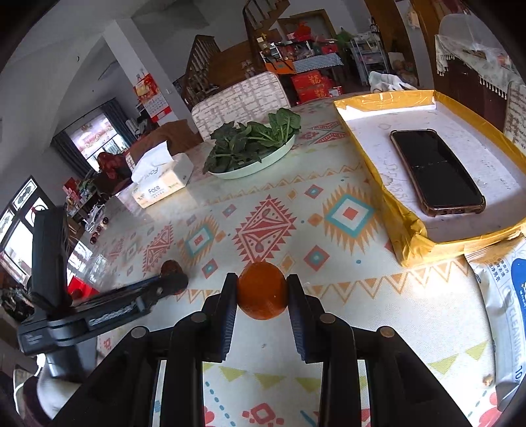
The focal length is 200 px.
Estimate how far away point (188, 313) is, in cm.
18.2
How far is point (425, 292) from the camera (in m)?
0.10
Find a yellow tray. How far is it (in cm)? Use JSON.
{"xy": [397, 226], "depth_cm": 11.5}
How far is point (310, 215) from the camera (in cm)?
20.2
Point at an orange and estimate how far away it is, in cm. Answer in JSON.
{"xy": [262, 290], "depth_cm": 10.4}
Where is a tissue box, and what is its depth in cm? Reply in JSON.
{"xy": [162, 187], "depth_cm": 39.2}
